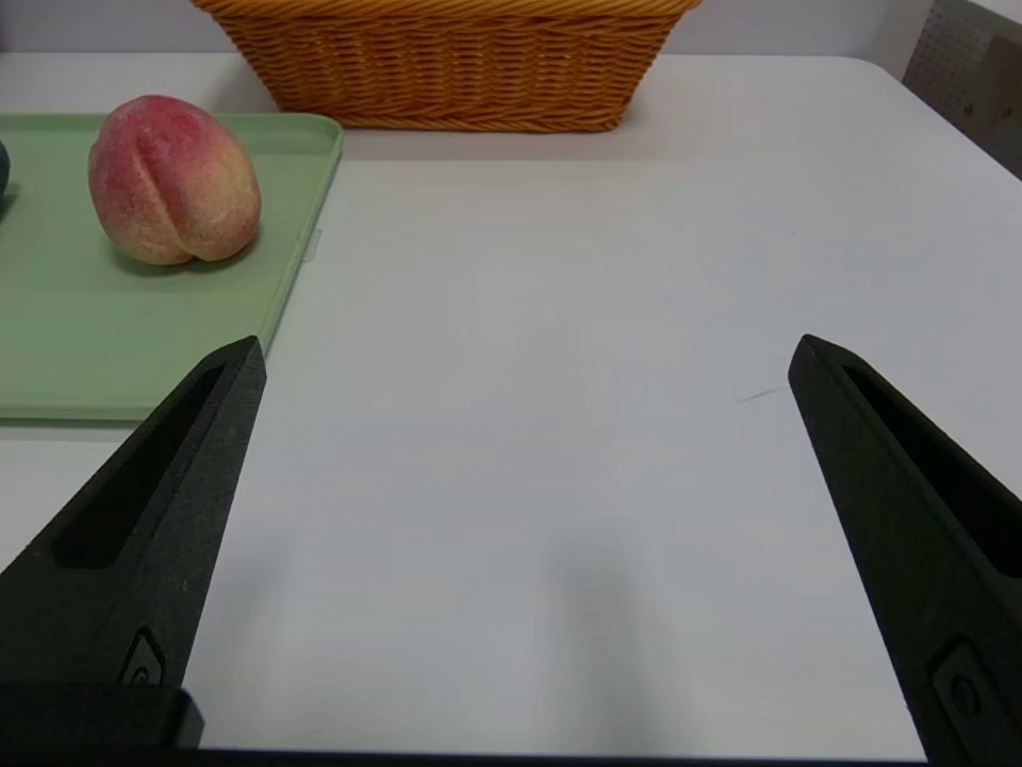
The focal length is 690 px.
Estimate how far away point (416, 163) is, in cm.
42.0
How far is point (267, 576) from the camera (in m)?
0.21
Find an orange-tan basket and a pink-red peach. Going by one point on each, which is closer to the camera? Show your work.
Orange-tan basket: pixel (449, 65), depth ≈ 41.4 cm
Pink-red peach: pixel (174, 179), depth ≈ 29.0 cm
Compare the depths: 29.0 < 41.4
Closer: pink-red peach
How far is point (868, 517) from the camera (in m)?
0.09
